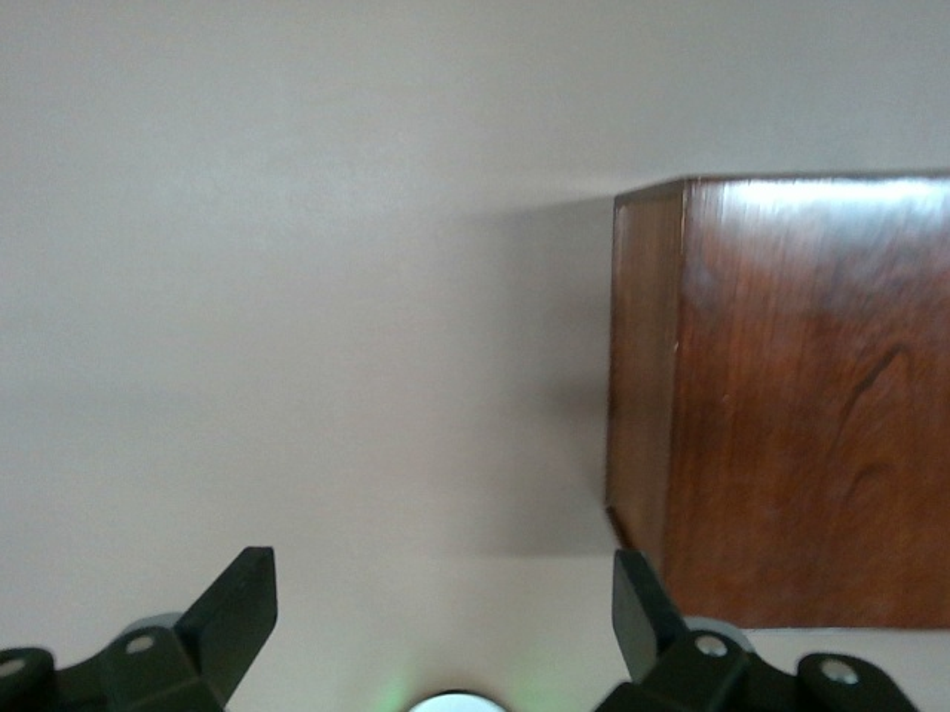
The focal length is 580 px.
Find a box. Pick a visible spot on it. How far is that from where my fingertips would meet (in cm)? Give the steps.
Where the fingertips would meet: at (443, 579), depth ≈ 16.4 cm
Box: at (802, 402), depth ≈ 40.6 cm
Ahead = object depth − fingertip depth = 40.6 − 16.4 = 24.2 cm
Right of the fingertips ≈ 24.0 cm
Down from the fingertips ≈ -3.4 cm
Distance = √(ahead² + right² + down²) = √(24.2² + 24.0² + (-3.4)²) = 34.3 cm
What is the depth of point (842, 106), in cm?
55.9
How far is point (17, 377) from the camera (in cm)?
62.7
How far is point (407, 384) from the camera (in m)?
0.625
